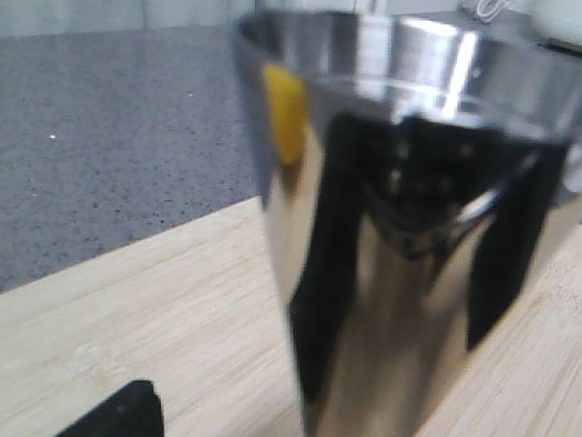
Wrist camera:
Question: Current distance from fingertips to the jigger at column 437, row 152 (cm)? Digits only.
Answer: 7.5

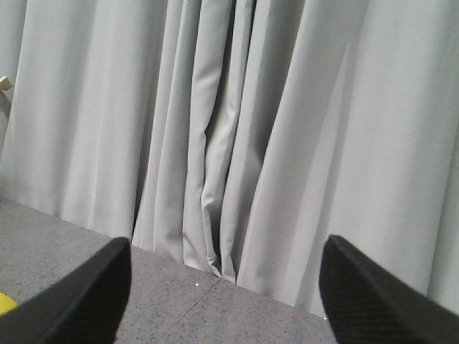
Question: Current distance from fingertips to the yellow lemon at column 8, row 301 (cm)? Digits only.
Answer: 33.5

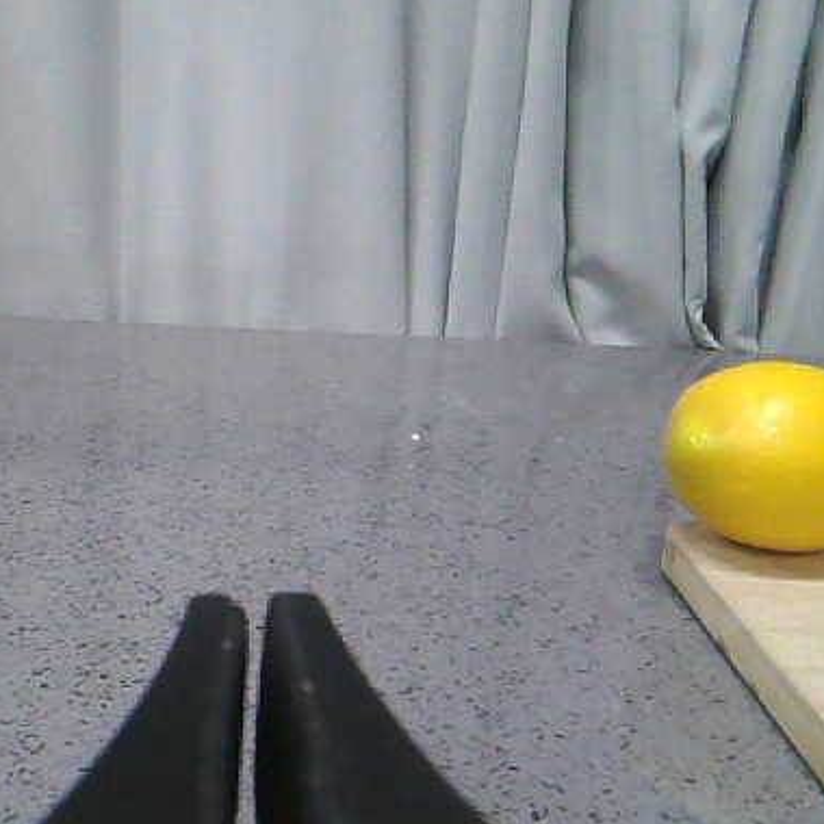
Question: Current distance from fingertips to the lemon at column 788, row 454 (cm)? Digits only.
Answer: 28.2

